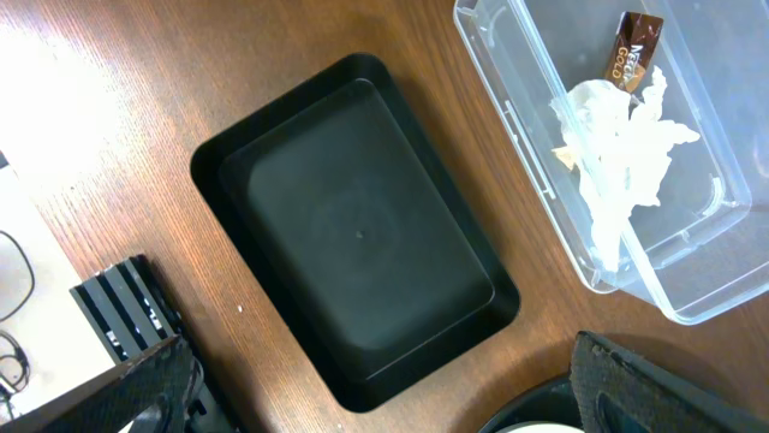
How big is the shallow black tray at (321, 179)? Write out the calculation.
True size ≈ 28.4 cm
Opposite edges: (275, 101), (438, 367)
Apparent size = sqrt((438 - 275)^2 + (367 - 101)^2) = 312 px
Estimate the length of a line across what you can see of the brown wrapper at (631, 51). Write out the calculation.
True size ≈ 3.4 cm
Opposite edges: (614, 46), (651, 57)
Apparent size = sqrt((651 - 614)^2 + (57 - 46)^2) = 39 px
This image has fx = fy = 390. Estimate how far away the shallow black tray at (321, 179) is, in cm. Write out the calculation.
Distance = focal length * true size / apparent size = 390 * 28.4 / 312 = 35.5 cm
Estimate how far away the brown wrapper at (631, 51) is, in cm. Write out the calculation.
Distance = focal length * true size / apparent size = 390 * 3.4 / 39 = 34.0 cm
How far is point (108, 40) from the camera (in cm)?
34.2
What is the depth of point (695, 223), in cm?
39.0
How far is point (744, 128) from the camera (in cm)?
36.8
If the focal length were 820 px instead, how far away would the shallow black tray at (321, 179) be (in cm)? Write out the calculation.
Distance = focal length * true size / apparent size = 820 * 28.4 / 312 = 74.6 cm
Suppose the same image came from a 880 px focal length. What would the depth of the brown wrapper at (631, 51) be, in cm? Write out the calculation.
Distance = focal length * true size / apparent size = 880 * 3.4 / 39 = 76.7 cm
